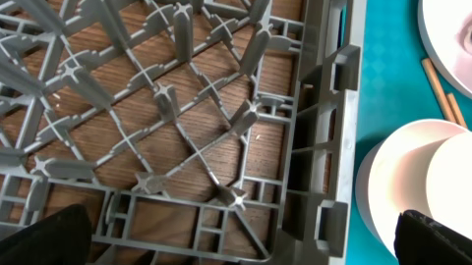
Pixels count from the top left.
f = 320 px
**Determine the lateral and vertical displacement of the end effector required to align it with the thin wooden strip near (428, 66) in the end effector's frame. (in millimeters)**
The gripper should go 180 millimeters to the right and 26 millimeters down.

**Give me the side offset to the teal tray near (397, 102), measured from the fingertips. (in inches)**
Should be 5.8 inches to the right.

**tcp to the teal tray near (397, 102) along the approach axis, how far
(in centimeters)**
Still 20.7 centimeters.

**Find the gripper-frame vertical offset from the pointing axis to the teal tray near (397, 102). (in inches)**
The up/down offset of the teal tray near (397, 102) from the tool axis, in the tool frame, is 2.2 inches down.

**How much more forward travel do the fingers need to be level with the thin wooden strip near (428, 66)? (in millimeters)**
229 millimeters or so.

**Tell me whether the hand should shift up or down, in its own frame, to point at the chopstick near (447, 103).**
In the gripper's own frame, pointing straight at the chopstick near (447, 103) requires the gripper to move down.

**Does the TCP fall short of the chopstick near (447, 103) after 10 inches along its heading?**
No.

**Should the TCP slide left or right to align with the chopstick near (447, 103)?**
Right for the chopstick near (447, 103).

